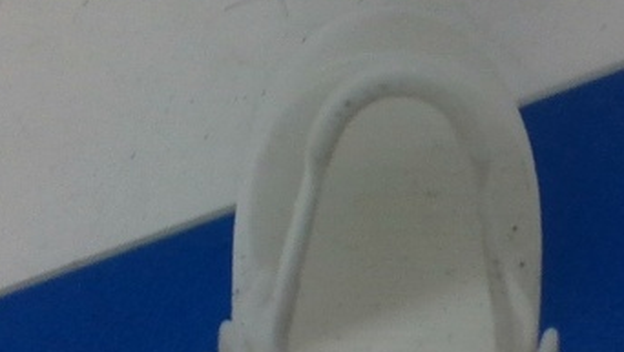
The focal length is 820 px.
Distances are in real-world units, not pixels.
distance from the spot at column 249, row 82 to the spot at column 524, row 329 is roughly 9cm
When the spot at column 524, row 329 and the spot at column 249, row 82 are compared by camera distance, the farther is the spot at column 249, row 82.
The z-distance from the camera to the spot at column 81, row 75 is 21cm.
The segment joining the spot at column 81, row 75 and the spot at column 307, row 17 has a length of 6cm.
Seen from the camera, the spot at column 166, row 168 lies at a depth of 21cm.
